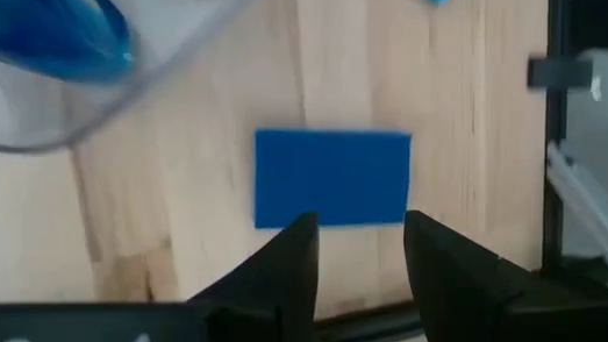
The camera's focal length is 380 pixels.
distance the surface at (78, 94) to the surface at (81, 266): 10.2 centimetres
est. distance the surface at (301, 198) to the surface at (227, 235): 5.5 centimetres
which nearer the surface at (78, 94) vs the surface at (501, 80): the surface at (78, 94)
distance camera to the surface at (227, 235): 25.2 centimetres
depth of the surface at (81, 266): 23.6 centimetres
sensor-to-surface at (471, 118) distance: 27.8 centimetres
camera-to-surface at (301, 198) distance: 25.1 centimetres
